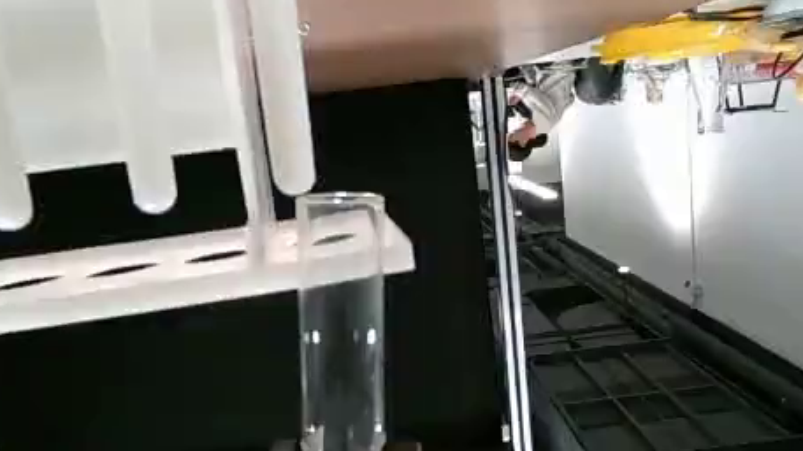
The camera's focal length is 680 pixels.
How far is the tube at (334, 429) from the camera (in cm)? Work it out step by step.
True size ≈ 1.7 cm
Edge pixels: (303, 429), (383, 429)
Size in the image = 383 - 303 = 80 px
Depth = focal length · true size / size in the image = 680 · 1.7 / 80 = 14.4 cm
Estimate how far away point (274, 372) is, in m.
1.45
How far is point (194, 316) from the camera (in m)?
1.42
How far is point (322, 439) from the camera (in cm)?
14.0
